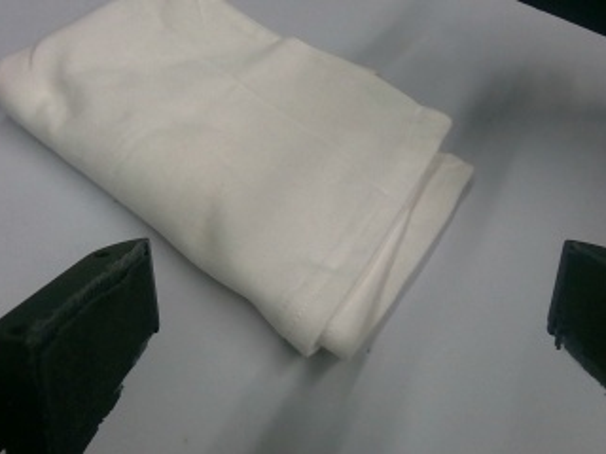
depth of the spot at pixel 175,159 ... 17.2 centimetres
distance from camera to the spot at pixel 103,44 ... 20.1 centimetres
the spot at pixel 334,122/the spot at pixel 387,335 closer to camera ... The spot at pixel 387,335
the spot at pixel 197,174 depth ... 16.9 centimetres
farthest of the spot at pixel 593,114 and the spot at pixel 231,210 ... The spot at pixel 593,114
